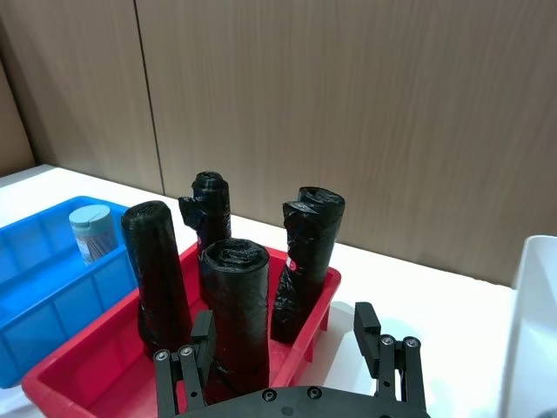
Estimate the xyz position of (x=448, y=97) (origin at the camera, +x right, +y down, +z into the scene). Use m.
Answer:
(0.202, -0.133, 0.402)

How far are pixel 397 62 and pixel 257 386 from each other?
0.384 m

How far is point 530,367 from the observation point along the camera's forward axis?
34.7 cm

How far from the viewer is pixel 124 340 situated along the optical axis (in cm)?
32.7

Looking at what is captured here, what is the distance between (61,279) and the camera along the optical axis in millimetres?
462

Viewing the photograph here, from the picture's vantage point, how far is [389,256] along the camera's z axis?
20.71 inches

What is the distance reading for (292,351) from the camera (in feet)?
0.909

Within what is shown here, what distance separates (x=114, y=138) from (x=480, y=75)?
2.107ft

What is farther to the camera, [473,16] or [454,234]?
[454,234]

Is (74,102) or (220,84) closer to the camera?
(220,84)

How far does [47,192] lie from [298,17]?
609 millimetres

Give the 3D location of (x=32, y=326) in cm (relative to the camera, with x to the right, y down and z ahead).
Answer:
(-23.3, 11.1, 32.3)

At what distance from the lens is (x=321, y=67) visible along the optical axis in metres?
0.454

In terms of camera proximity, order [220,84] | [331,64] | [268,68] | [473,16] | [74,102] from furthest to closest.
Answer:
[74,102] > [220,84] > [268,68] > [331,64] > [473,16]

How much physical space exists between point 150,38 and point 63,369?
1.640ft

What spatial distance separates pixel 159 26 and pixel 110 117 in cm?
22.6

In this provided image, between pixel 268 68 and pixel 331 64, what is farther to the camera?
pixel 268 68

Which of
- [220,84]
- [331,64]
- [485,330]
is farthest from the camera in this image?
[220,84]

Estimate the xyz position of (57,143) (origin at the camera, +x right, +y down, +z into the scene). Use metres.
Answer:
(-0.512, -0.154, 0.789)

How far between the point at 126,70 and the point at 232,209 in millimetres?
312

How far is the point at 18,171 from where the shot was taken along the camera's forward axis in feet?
2.646

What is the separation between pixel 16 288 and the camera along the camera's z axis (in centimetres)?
43.9

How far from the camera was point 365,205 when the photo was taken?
510mm
